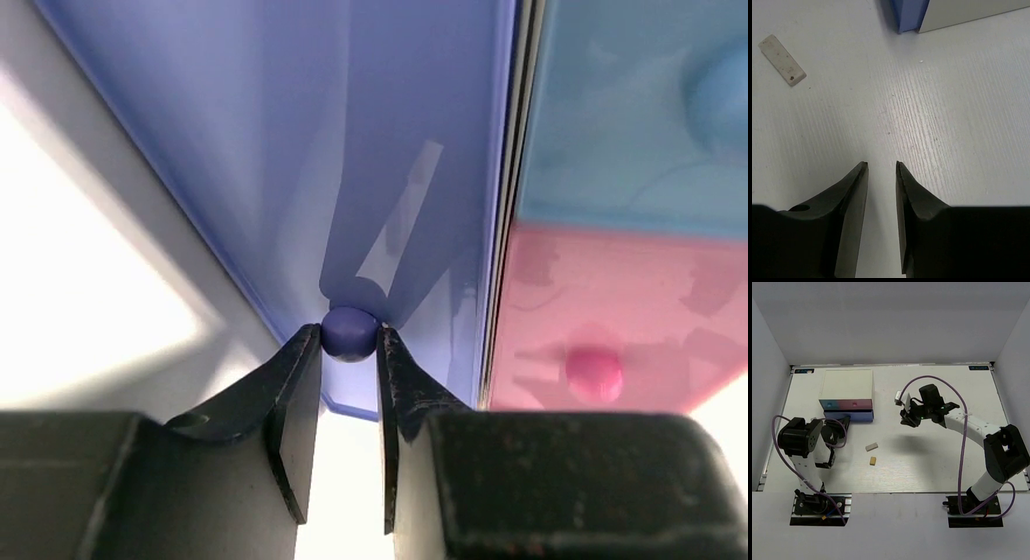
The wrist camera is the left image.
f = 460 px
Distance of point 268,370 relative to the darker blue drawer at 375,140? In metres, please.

That's roughly 0.055 metres.

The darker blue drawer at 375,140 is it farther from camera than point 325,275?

No

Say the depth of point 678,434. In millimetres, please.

Roughly 33 millimetres.

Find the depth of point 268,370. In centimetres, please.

Approximately 10.4 centimetres.

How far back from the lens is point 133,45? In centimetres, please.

Around 8.5 centimetres.

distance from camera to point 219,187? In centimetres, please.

The camera is 11.2 centimetres from point 219,187.

